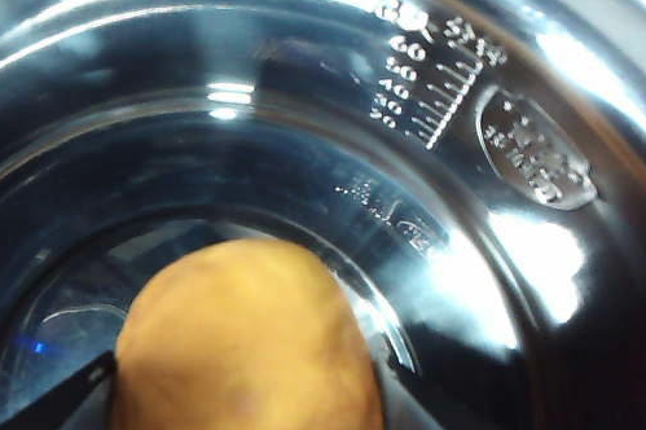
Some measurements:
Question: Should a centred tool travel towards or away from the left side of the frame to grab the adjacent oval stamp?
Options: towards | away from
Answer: away from

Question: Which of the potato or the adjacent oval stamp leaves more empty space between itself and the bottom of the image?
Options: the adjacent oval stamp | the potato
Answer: the adjacent oval stamp

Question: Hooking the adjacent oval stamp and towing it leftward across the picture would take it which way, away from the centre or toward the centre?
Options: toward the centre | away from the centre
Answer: toward the centre

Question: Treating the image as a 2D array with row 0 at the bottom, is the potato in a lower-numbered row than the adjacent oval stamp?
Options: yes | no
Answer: yes

